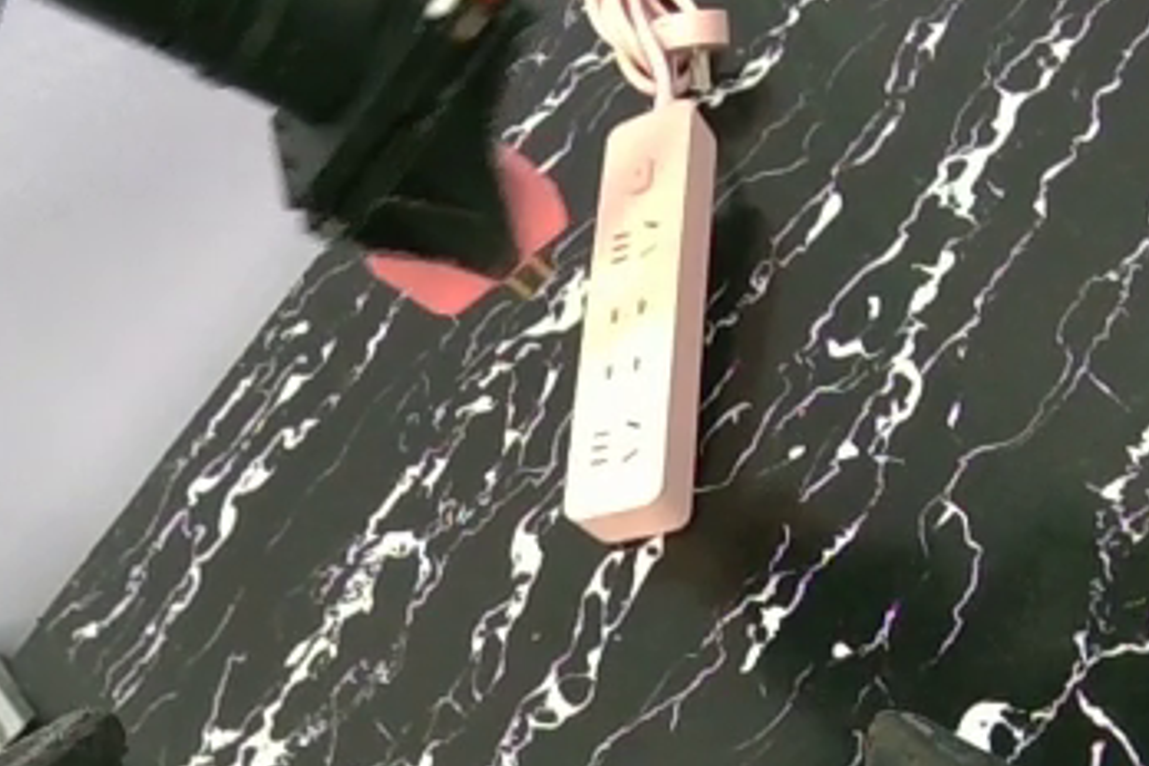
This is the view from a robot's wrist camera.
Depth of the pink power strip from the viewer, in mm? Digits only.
515
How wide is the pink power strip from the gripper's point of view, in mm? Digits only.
48
